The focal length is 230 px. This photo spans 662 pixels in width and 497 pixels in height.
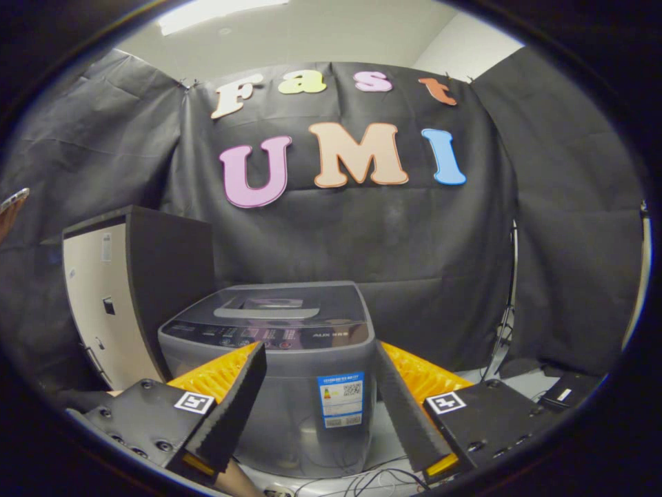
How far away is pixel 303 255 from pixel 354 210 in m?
0.247

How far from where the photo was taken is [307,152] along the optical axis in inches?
29.09

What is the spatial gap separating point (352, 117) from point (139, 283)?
90.1 cm

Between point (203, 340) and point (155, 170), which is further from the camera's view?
point (155, 170)

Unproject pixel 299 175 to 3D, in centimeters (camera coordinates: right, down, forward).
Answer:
(-10.8, -29.2, 74.7)

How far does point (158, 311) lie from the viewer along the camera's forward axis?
0.309m

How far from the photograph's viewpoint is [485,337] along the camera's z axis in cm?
78.6

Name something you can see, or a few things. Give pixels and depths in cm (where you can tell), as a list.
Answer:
- tall cabinet (117, 297)
- washing machine (276, 359): 25.8 cm

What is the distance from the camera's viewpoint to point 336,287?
560 mm

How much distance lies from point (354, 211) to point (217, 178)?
0.567 meters

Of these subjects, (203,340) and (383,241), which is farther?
(383,241)

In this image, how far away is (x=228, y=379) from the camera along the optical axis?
0.087m

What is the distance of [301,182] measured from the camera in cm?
75.0

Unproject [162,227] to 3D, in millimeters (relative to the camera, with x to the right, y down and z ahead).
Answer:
(-328, -51, 351)

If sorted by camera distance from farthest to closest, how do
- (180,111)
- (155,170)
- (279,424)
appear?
1. (180,111)
2. (155,170)
3. (279,424)

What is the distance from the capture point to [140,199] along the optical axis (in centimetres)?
59.3

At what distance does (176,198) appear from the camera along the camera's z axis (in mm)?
759

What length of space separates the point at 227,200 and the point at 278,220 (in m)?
0.242
